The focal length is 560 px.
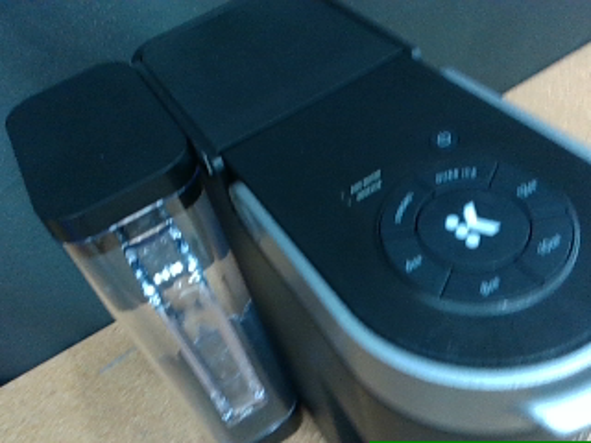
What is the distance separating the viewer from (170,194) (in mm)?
272

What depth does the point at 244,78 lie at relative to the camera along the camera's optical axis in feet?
0.981

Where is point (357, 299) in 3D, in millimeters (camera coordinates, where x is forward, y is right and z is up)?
(194, 18, -27)

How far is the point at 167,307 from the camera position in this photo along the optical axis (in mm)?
268

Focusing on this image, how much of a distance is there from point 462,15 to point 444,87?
0.361m

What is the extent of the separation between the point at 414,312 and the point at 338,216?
0.052m

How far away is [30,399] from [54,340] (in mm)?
59

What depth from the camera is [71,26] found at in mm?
414

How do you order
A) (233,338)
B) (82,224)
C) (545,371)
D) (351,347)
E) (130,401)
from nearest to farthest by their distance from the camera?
1. (545,371)
2. (351,347)
3. (82,224)
4. (233,338)
5. (130,401)

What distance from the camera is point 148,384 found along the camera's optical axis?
1.771 feet

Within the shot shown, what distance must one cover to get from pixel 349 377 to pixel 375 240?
0.187ft

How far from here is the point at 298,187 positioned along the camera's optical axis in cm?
23.7

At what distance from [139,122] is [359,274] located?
0.503ft

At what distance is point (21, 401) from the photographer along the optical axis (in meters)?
0.552

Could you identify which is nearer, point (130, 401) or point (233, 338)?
point (233, 338)

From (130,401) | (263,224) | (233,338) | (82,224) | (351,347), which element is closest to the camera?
(351,347)

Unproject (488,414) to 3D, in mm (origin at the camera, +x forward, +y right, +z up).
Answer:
(180, 58, -61)

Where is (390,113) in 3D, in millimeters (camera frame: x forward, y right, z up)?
(256, 39, 49)

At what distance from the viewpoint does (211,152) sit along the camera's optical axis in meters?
0.263

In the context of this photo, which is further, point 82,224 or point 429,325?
point 82,224

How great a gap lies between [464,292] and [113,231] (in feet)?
0.541

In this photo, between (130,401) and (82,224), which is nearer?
(82,224)

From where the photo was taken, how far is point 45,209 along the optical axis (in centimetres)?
25.9
